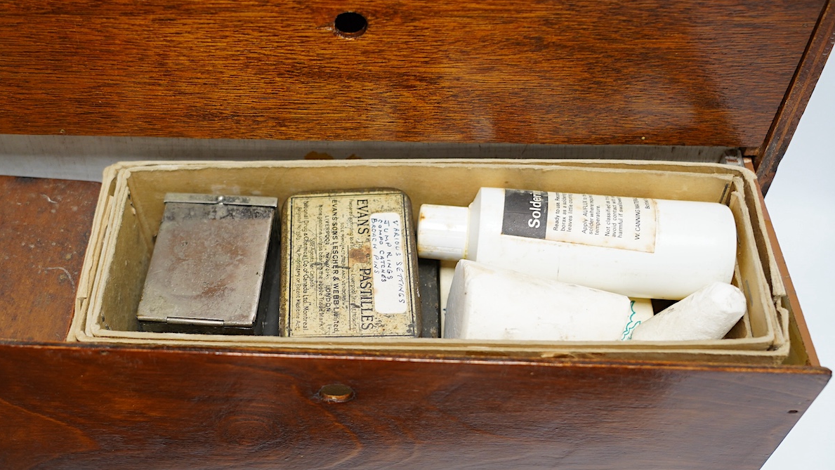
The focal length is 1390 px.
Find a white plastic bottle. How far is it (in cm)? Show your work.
Pixel: (588, 240)
Opposite edges: (420, 225), (736, 251)
Apparent size = √((736 − 420)² + (251 − 225)²) = 317 px
Physical size ≈ 14.9 cm
Distance = focal length × physical size / apparent size = 1390 × 14.9 / 317 = 65.3 cm
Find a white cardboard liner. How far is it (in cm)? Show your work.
Pixel: (440, 187)
Opposite edges: (93, 236), (773, 260)
Apparent size = √((773 − 93)² + (260 − 236)²) = 680 px
Physical size ≈ 32.4 cm
Distance = focal length × physical size / apparent size = 1390 × 32.4 / 680 = 66.2 cm
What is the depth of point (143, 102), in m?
0.67
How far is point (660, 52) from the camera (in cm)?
64.0
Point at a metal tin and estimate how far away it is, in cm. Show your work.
Pixel: (348, 266)
Opposite edges: (343, 191), (354, 336)
Apparent size = √((354 − 343)² + (336 − 191)²) = 145 px
Physical size ≈ 6.9 cm
Distance = focal length × physical size / apparent size = 1390 × 6.9 / 145 = 66.1 cm
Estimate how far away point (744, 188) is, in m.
0.66
